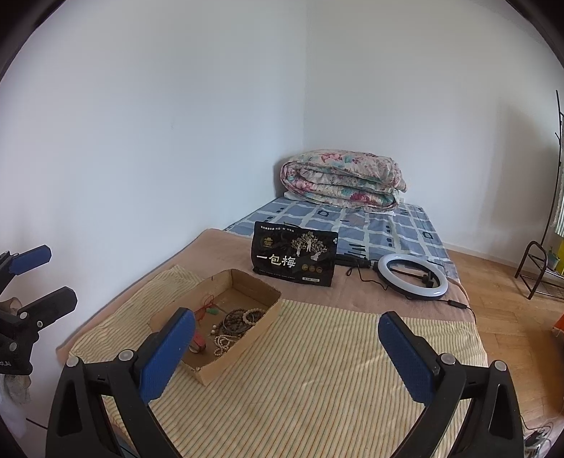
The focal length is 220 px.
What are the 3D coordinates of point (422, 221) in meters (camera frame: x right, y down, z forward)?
(0.869, -0.061, 1.172)

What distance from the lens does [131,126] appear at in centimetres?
45.9

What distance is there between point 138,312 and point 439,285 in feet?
2.855

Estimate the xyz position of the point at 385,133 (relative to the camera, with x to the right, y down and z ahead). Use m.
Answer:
(0.769, -0.734, 1.425)

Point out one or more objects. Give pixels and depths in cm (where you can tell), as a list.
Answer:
- pale bead bracelet (255, 314)
- ring light (412, 274)
- green pendant (211, 311): 47.4 cm
- dark bead bracelet (237, 321)
- white pearl strand (223, 343)
- black snack bag (294, 258): 60.0 cm

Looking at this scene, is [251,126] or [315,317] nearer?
[315,317]

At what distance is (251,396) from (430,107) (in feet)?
6.225

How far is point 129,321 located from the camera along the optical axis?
413 millimetres

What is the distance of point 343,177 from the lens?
123.0 cm

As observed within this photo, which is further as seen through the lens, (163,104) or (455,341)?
(163,104)

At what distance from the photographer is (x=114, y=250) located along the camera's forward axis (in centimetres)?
48.9

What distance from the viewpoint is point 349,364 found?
1.162ft

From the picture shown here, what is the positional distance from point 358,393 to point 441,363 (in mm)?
343

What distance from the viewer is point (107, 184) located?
437 mm

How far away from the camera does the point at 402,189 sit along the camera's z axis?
1.116m

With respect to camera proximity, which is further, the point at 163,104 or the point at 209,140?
the point at 209,140

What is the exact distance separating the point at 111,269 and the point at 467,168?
2.131 meters

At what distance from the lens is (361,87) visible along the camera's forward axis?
135.8 centimetres
